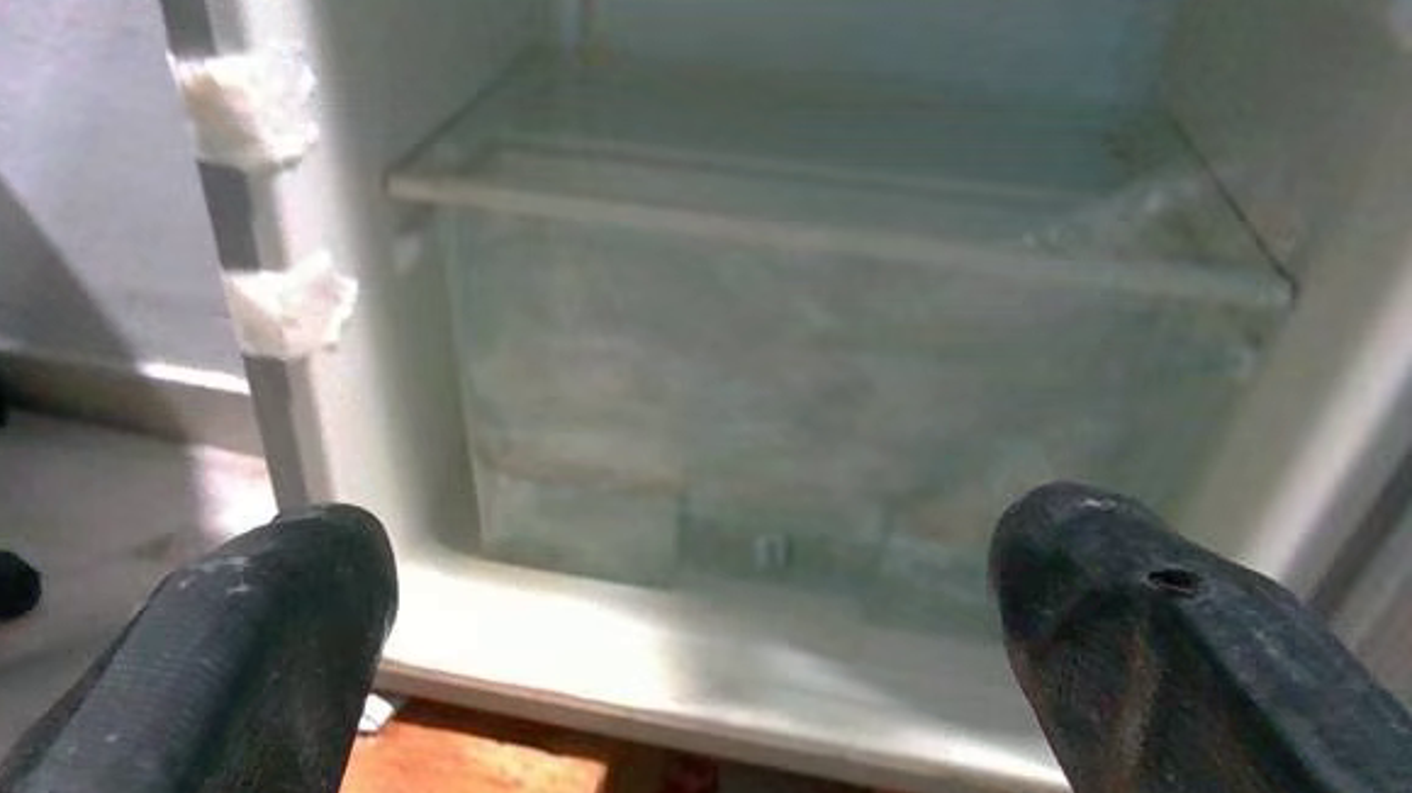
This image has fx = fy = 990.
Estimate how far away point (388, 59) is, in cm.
42.3
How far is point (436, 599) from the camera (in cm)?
54.9
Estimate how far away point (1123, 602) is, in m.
0.077
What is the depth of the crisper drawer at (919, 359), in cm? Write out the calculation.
True size ≈ 34.8 cm
Edges: (455, 307), (1231, 395)
Size in the image = √((1231 - 455)² + (395 - 307)²) = 781 px
Distance from the camera = focal length · true size / size in the image = 990 · 34.8 / 781 = 44.1 cm
